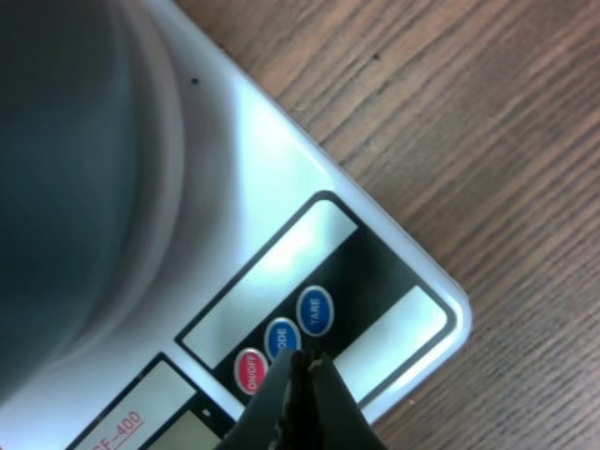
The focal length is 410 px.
required jaw opening for the TARE button seen at <314, 304>: 0.011 m
distance camera to the TARE button seen at <314, 304>: 0.122 m
depth at the scale: 0.121 m
spatial distance the TARE button seen at <314, 304> to the scale seen at <295, 269>: 0.012 m
